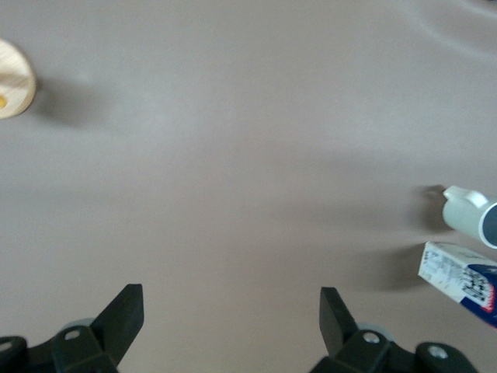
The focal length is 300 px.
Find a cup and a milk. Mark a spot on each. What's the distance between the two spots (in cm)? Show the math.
Cup: pixel (469, 214), depth ≈ 51.0 cm
Milk: pixel (462, 280), depth ≈ 49.4 cm
Gap in the image plane ≈ 11.1 cm
Depth gap = 51.0 − 49.4 = 1.6 cm
Straight-line distance = √(gap in the image plane² + depth gap²) = √(11.1² + 1.6²) = 11.2 cm
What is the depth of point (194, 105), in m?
0.532
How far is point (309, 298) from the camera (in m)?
0.608
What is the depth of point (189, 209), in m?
0.566
